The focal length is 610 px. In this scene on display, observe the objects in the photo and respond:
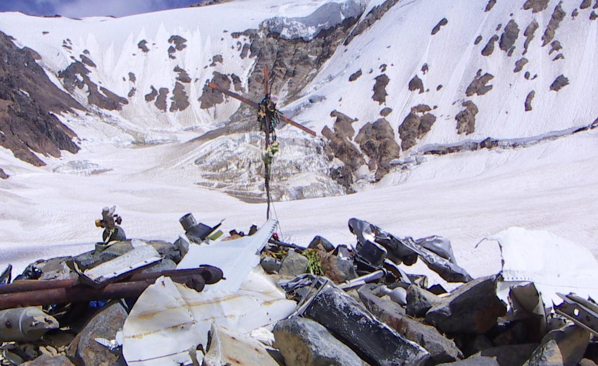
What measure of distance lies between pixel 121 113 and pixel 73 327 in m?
64.1

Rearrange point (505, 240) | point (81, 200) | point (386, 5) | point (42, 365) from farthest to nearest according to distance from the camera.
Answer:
point (386, 5), point (81, 200), point (505, 240), point (42, 365)

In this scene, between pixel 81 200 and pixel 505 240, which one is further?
pixel 81 200

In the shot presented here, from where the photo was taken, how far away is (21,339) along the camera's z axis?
5318mm

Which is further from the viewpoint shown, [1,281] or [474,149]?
[474,149]

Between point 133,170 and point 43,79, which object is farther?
point 43,79

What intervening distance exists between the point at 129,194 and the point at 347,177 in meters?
12.4

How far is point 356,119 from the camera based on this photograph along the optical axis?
4105 centimetres

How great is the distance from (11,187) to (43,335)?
30.1 metres

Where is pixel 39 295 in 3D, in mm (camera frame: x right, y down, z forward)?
(-2351, 1018, 5387)

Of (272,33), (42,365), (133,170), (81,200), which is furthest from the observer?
(272,33)

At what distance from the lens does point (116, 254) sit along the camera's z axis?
7277 millimetres

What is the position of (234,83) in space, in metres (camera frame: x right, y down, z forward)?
(-7.43, -11.48, 70.02)

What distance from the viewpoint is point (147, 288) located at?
502 centimetres

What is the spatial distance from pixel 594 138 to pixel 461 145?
22.7ft

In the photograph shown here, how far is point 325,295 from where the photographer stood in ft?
16.8

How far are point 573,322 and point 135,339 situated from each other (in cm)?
363

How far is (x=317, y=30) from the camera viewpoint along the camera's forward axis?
69602 mm

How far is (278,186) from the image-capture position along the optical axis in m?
33.9

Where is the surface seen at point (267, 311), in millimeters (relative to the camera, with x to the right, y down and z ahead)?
(-288, 1172, 5519)

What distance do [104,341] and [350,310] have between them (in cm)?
210

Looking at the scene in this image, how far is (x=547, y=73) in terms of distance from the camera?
131ft

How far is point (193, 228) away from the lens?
363 inches
